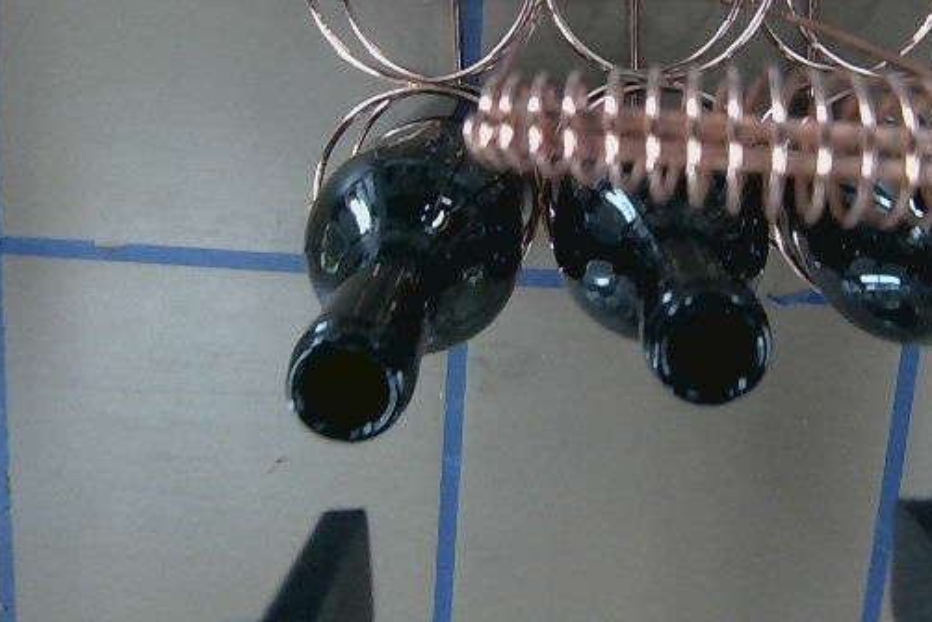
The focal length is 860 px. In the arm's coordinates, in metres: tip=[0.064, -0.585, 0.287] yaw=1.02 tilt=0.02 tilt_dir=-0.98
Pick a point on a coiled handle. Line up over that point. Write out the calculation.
Coiled handle: at (797, 140)
Where the gripper would land: (591, 257)
Offset right in the image ≈ 0.031 m
Offset up in the image ≈ 0.070 m
Image right, in the arm's axes = (cos(yaw), sin(yaw)) = (cos(1.02), sin(1.02)) = (0.523, 0.852)
Image up, in the arm's axes = (-sin(yaw), cos(yaw)) = (-0.852, 0.523)
Move = offset right · image right + offset up · image up = 0.031 · (0.523, 0.852) + 0.070 · (-0.852, 0.523) = (-0.043, 0.063) m
New position = tip + move = (0.064, -0.585) + (-0.043, 0.063) = (0.021, -0.522) m
Length of the move = √((-0.043)² + 0.063²) = 0.076 m
Already lined up (within 0.02 m)? 0.076 ≥ 0.02, so no
